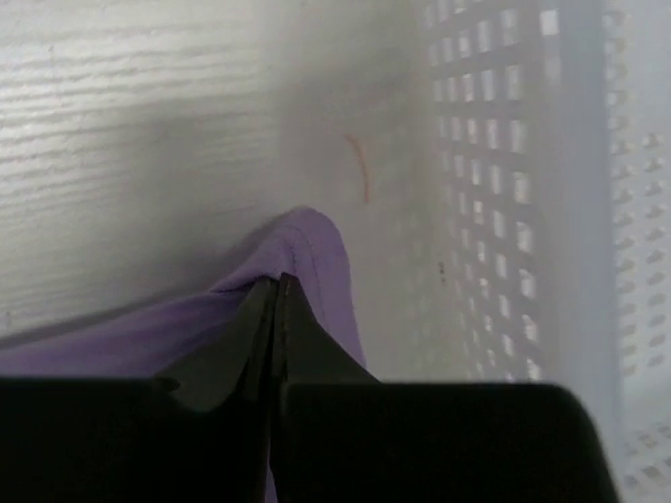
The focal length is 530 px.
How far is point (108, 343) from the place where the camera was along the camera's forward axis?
0.156 metres

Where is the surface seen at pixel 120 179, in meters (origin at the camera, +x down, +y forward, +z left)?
(-0.021, 0.151, 0.064)

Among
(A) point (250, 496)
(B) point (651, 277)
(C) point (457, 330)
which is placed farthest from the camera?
(B) point (651, 277)

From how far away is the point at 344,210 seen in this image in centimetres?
17.8

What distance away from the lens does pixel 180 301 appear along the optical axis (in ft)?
0.530

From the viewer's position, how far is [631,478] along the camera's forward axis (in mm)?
205

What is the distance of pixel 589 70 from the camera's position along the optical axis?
196 millimetres

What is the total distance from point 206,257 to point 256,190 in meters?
0.026

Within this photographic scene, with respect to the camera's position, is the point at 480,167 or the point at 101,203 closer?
the point at 101,203

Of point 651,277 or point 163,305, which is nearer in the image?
point 163,305

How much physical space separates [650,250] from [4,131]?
0.240 m

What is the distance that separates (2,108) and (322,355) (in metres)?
0.115

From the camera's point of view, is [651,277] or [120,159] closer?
[120,159]

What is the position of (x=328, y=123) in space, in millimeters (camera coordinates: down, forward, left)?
(-42, 170, 2)

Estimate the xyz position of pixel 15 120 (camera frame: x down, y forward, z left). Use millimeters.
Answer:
(-36, 138, 89)

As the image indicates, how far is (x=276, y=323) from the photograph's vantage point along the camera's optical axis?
107 millimetres

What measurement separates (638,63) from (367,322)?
14.2 cm

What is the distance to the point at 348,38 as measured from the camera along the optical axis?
16.7 centimetres

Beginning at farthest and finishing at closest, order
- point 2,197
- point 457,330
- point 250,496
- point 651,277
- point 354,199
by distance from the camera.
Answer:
point 651,277 → point 457,330 → point 354,199 → point 2,197 → point 250,496

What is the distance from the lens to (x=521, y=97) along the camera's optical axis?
0.619ft

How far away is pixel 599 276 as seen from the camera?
0.716ft

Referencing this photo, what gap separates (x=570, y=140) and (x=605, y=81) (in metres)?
0.026

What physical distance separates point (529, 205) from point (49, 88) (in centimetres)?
16.5
